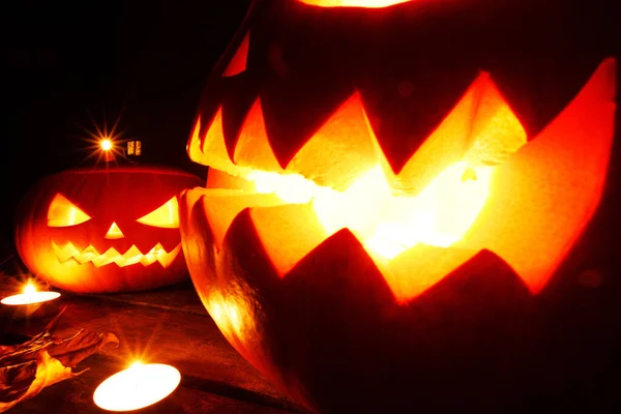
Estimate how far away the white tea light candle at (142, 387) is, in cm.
21.2
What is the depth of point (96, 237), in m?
0.41
